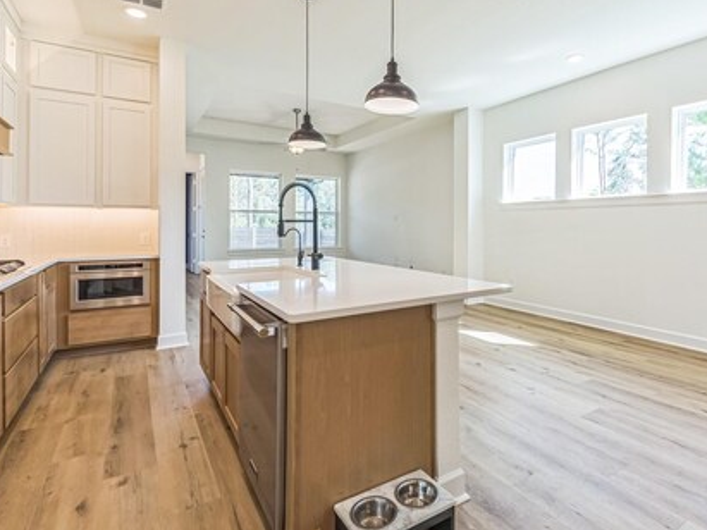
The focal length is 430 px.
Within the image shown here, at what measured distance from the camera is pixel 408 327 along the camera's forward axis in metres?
1.69

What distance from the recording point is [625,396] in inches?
111

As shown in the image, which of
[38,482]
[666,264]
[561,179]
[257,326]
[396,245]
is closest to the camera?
[257,326]

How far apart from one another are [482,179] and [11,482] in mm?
5712

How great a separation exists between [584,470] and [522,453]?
0.30m

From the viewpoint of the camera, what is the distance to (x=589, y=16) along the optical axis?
3.20 meters

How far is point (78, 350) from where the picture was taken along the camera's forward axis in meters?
4.12

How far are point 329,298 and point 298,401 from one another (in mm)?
373

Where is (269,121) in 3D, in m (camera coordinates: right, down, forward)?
(-1.53, -2.71, 7.96)

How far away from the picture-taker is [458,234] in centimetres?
630

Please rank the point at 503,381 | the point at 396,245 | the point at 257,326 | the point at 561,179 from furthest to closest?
the point at 396,245 → the point at 561,179 → the point at 503,381 → the point at 257,326

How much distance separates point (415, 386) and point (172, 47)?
3.92 m

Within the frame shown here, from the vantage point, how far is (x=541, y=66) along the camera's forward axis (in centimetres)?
428

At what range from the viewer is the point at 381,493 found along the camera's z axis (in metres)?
1.63

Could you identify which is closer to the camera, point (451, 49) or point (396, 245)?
point (451, 49)

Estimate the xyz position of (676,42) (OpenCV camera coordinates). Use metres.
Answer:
(3.03, -2.09, 3.57)

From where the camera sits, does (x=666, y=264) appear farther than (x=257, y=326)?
Yes

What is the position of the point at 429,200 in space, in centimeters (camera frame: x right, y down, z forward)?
(136, -115, 730)

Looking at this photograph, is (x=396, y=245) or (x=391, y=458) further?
(x=396, y=245)

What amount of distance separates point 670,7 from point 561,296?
123 inches

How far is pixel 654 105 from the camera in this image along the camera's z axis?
12.8 feet

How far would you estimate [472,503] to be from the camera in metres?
1.87

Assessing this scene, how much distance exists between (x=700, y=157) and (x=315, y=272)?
3815 mm
